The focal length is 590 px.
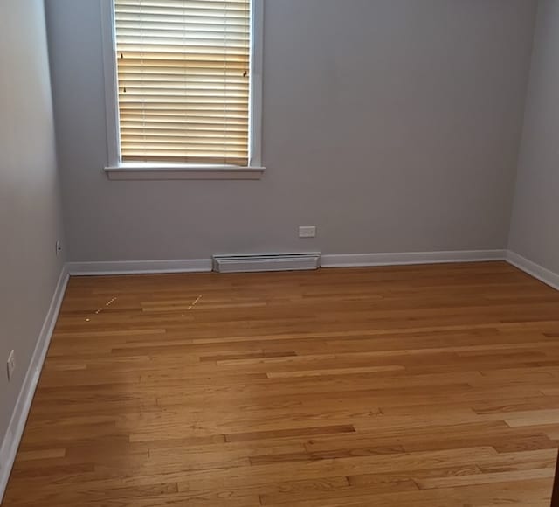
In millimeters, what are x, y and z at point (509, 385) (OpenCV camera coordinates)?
(1154, 663, 2971)

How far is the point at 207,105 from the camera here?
437 centimetres

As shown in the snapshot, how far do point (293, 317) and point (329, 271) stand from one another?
3.37 ft

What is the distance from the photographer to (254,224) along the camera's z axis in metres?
4.64

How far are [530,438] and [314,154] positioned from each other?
8.83 ft

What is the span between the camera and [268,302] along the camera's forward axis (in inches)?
158

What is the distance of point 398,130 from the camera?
15.2 feet

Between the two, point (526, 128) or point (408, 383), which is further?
point (526, 128)

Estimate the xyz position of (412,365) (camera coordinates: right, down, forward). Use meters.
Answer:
(0.71, 0.60, 3.16)

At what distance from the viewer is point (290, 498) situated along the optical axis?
2.12 metres

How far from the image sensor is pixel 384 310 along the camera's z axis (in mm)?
3914

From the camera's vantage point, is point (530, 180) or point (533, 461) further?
point (530, 180)

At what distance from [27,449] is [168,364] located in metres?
0.89

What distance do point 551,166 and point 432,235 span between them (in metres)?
1.04

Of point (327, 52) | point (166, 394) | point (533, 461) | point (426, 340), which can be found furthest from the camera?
point (327, 52)

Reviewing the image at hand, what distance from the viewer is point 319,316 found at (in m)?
3.80

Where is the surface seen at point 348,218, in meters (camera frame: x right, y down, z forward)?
(0.55, -0.28, 4.76)

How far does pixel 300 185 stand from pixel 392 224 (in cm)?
83

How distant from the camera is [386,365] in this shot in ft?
10.3

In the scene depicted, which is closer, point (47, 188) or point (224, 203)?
point (47, 188)

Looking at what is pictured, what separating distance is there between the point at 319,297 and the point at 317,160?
1124mm

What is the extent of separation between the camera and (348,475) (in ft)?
7.38

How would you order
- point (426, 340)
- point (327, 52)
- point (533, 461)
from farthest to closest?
1. point (327, 52)
2. point (426, 340)
3. point (533, 461)
